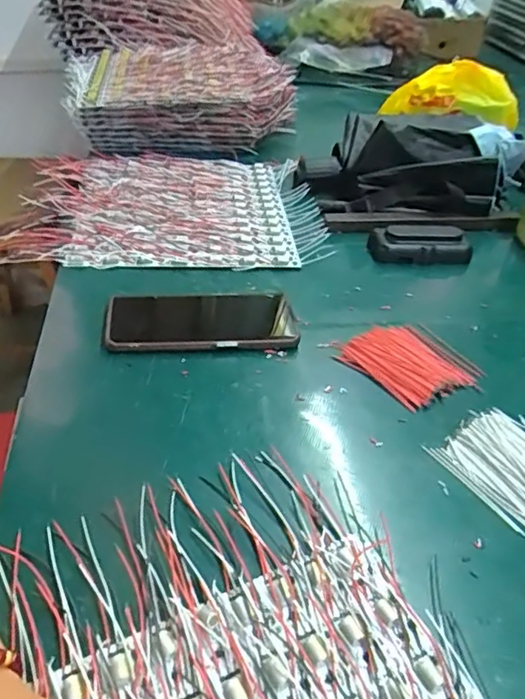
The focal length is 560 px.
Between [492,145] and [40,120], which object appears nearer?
[492,145]

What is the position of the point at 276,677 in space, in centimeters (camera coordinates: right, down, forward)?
(0.7, 16.0, 27.0)

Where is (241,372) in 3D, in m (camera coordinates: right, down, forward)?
(-0.018, 0.019, 0.461)

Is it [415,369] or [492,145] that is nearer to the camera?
[415,369]

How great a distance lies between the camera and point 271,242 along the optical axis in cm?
61.9

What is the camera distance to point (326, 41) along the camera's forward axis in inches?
44.29

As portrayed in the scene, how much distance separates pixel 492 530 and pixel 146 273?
1.284 feet

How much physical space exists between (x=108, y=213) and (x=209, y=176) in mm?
180

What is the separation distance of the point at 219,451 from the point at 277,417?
2.25 inches

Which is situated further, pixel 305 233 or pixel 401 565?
pixel 305 233

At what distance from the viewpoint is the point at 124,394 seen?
437mm

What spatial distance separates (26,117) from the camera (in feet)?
4.16

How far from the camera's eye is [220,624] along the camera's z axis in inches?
11.12

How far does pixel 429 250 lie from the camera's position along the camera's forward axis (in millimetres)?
603

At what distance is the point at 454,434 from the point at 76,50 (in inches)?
42.28

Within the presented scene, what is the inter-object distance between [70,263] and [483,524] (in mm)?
446

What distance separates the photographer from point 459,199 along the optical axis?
0.65 m

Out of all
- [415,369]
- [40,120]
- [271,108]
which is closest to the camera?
[415,369]

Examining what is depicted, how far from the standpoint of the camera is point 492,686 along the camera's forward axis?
279 millimetres

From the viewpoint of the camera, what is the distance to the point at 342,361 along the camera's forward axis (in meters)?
0.47

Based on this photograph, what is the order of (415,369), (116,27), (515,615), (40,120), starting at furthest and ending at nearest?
(40,120), (116,27), (415,369), (515,615)

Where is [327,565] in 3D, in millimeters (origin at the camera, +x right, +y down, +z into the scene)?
(37, 124, 318)

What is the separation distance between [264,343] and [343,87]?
844 millimetres
